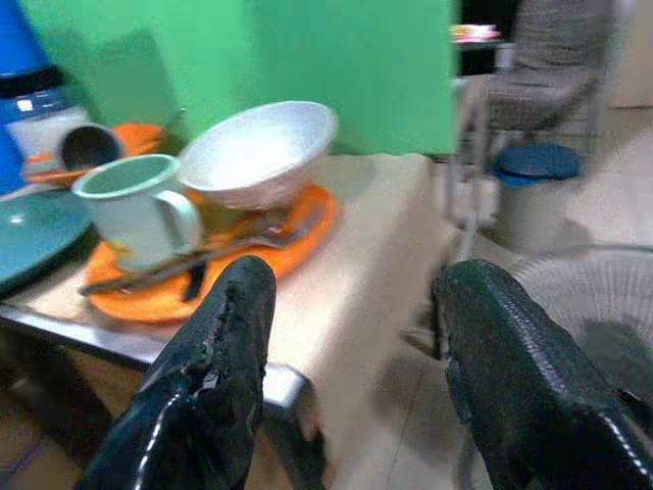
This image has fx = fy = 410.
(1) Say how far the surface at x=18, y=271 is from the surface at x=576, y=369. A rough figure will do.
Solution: approx. 413 mm
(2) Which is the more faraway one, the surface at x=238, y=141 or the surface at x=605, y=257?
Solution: the surface at x=605, y=257
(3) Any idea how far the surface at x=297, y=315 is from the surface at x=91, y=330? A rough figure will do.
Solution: approx. 155 mm
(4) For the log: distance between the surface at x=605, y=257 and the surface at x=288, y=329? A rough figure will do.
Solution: approx. 489 mm
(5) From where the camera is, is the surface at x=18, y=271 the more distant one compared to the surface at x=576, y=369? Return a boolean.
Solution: true
